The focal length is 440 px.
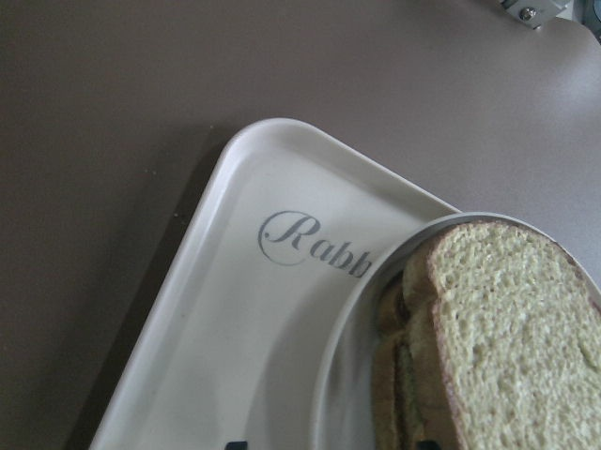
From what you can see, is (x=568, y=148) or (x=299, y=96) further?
(x=568, y=148)

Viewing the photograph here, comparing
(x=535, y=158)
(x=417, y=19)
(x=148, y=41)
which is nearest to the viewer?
(x=148, y=41)

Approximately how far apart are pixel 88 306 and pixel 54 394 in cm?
3.1

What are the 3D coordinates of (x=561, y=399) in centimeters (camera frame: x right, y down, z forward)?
(10.8, 7.2, 18.1)

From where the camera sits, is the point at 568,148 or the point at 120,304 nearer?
the point at 120,304

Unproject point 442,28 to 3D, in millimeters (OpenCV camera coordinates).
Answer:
(90, -126, 276)

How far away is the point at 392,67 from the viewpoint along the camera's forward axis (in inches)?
9.84

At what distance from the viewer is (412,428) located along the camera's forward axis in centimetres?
16.4

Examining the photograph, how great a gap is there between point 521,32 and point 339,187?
0.210 metres

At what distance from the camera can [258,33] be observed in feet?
0.705

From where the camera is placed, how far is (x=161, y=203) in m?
0.176

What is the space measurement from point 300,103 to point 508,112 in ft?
0.506

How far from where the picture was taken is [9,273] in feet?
0.490

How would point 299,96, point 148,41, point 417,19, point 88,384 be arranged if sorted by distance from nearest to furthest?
point 88,384, point 148,41, point 299,96, point 417,19

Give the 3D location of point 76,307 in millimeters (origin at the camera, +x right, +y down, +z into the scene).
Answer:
(-80, 29, 156)

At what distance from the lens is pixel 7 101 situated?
160mm

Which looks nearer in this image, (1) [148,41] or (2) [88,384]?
(2) [88,384]

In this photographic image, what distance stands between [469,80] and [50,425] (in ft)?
0.923

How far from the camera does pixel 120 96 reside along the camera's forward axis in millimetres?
179

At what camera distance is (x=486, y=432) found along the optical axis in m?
0.157

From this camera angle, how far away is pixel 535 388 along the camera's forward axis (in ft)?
0.580

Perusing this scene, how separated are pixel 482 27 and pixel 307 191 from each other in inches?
7.46

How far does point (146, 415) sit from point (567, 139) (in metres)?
0.318
